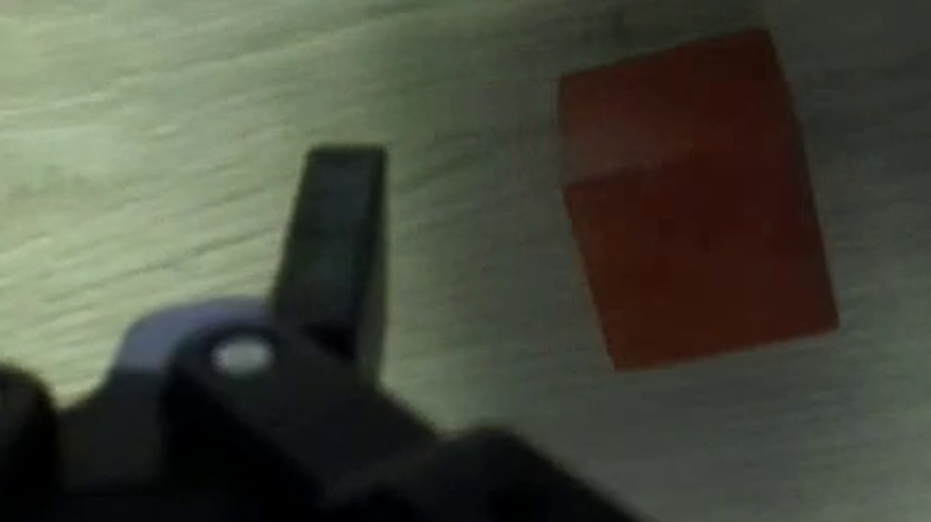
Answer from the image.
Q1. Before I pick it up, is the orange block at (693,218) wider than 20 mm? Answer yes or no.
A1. Yes

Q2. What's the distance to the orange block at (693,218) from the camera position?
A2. 25.8 cm

